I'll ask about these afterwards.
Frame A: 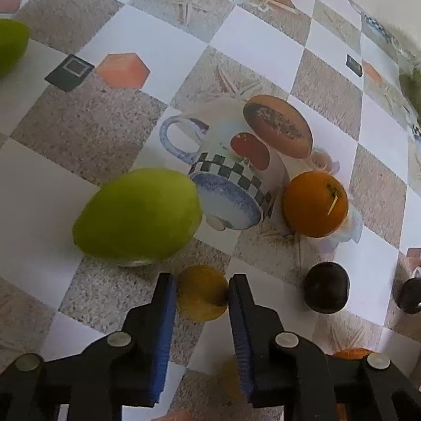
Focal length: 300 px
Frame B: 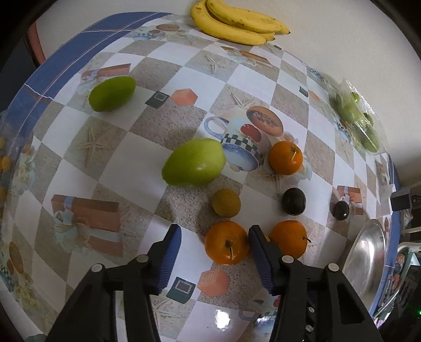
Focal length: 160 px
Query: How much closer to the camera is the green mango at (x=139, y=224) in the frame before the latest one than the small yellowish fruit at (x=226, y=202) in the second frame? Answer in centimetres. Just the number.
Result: 2.2
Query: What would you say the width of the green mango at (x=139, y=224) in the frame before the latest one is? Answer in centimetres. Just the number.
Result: 5.1
